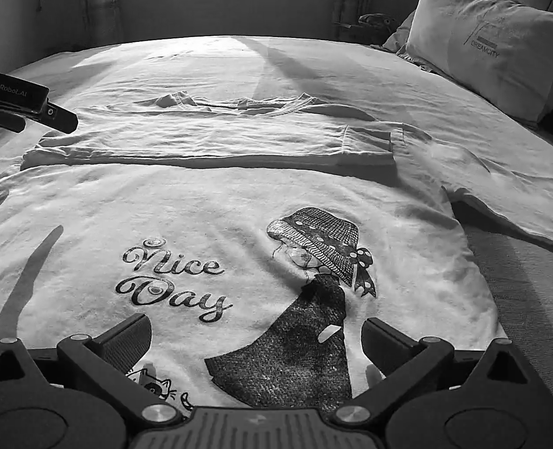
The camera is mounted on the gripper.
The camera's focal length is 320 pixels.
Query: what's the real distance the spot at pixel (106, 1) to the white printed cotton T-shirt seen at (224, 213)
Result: Around 260.8 centimetres.
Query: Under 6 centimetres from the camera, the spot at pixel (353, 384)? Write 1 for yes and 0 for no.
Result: 0
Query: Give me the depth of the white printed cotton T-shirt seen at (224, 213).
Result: Around 22.9 centimetres.
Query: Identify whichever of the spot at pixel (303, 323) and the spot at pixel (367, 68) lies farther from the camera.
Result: The spot at pixel (367, 68).
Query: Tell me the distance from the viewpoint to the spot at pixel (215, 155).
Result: Around 29.5 centimetres.
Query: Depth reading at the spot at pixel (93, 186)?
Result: Around 25.9 centimetres.
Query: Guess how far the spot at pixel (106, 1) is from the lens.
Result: Around 180.5 centimetres.
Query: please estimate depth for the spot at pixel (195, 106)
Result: Around 43.0 centimetres.
